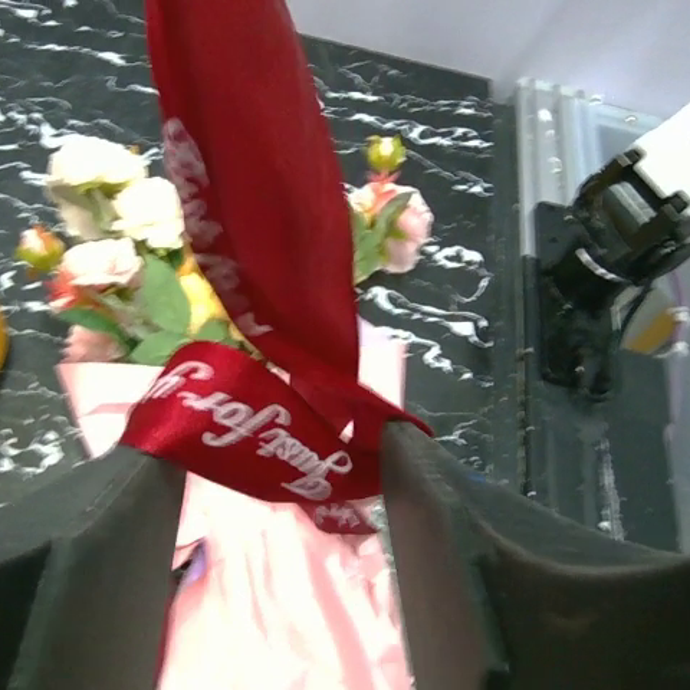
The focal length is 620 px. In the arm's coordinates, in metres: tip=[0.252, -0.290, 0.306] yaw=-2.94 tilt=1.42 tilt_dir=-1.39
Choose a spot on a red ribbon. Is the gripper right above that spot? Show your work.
Red ribbon: at (245, 427)
Going straight down, the gripper lands at: (280, 424)
Gap right in the image ≈ -0.010 m
Gap up in the image ≈ -0.012 m
Image right, in the arm's axes = (cos(yaw), sin(yaw)) = (cos(-2.94), sin(-2.94)) = (-0.980, -0.200)
Image up, in the arm's axes = (-sin(yaw), cos(yaw)) = (0.200, -0.980)
Move = gap right * image right + gap up * image up = -0.010 * (-0.980, -0.200) + (-0.012) * (0.200, -0.980) = (0.007, 0.014) m
New position = tip + move = (0.252, -0.290) + (0.007, 0.014) = (0.259, -0.276) m
Length of the move = sqrt(0.007^2 + 0.014^2) = 0.016 m
Lined up (within 0.02 m)? 0.016 < 0.02, so yes
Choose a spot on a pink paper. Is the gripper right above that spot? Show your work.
Pink paper: at (286, 614)
Going straight down, the gripper lands at: (280, 424)
Gap right in the image ≈ 0.035 m
Gap up in the image ≈ -0.011 m
Image right, in the arm's axes = (cos(yaw), sin(yaw)) = (cos(-2.94), sin(-2.94)) = (-0.980, -0.200)
Image up, in the arm's axes = (-sin(yaw), cos(yaw)) = (0.200, -0.980)
Move = gap right * image right + gap up * image up = 0.035 * (-0.980, -0.200) + (-0.011) * (0.200, -0.980) = (-0.037, 0.004) m
New position = tip + move = (0.252, -0.290) + (-0.037, 0.004) = (0.215, -0.286) m
Length of the move = sqrt((-0.037)^2 + 0.004^2) = 0.037 m
Lined up (within 0.02 m)? 0.037 >= 0.02, so no
